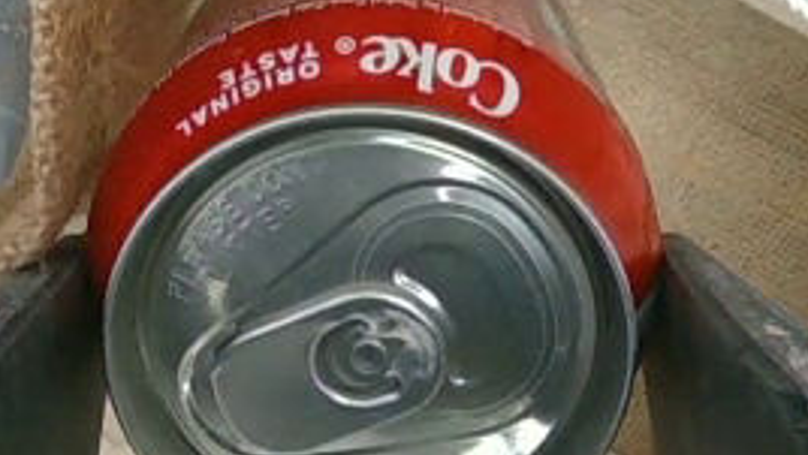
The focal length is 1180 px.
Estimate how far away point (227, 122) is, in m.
0.12
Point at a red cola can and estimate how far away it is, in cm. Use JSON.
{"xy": [372, 224], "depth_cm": 11.5}
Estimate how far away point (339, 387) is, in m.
0.12
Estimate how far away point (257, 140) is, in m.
0.11
